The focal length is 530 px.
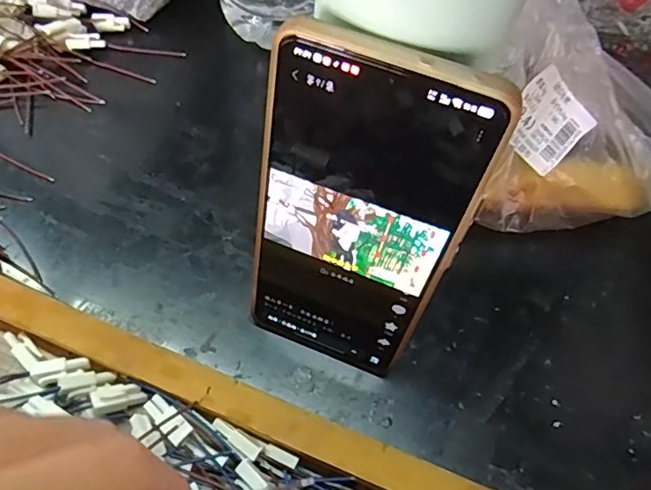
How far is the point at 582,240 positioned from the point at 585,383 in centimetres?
8.9

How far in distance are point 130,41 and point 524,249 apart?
0.317m

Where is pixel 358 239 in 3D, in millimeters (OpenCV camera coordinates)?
(13, -2, 214)

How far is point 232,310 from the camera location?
29.1 cm

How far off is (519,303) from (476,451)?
89mm

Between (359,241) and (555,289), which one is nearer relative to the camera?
(359,241)

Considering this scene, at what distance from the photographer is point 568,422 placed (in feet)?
0.895

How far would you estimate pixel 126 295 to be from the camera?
0.291 meters

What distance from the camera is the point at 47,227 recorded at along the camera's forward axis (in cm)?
30.9

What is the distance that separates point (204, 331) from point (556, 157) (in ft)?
0.686

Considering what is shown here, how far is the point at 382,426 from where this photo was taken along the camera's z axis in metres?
0.265

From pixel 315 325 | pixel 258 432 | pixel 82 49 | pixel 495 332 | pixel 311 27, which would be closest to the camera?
pixel 311 27

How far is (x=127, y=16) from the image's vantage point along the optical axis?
1.302ft

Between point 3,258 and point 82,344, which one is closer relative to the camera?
point 82,344

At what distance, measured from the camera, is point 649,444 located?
10.68 inches

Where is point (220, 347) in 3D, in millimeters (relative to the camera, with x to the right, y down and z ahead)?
(-55, 54, 279)

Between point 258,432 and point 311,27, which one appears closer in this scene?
point 311,27

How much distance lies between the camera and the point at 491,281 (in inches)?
12.30

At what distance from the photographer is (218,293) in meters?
0.295

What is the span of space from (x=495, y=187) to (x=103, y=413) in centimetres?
22.9

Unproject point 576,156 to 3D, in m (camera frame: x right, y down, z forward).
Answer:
(0.134, -0.047, 0.288)

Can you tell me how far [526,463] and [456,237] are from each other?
13.8 centimetres

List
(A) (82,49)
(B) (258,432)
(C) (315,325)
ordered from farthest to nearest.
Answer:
(A) (82,49), (C) (315,325), (B) (258,432)
